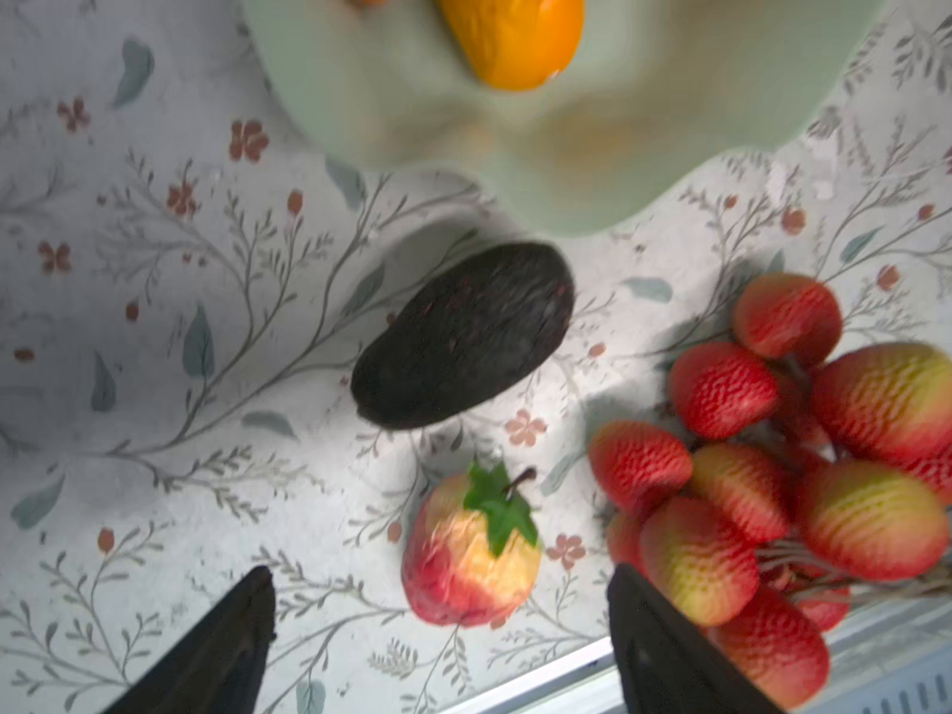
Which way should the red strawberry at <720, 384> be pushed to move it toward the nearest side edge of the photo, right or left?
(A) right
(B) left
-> A
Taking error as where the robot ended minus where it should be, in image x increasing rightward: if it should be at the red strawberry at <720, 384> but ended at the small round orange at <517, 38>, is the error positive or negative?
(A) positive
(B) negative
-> B
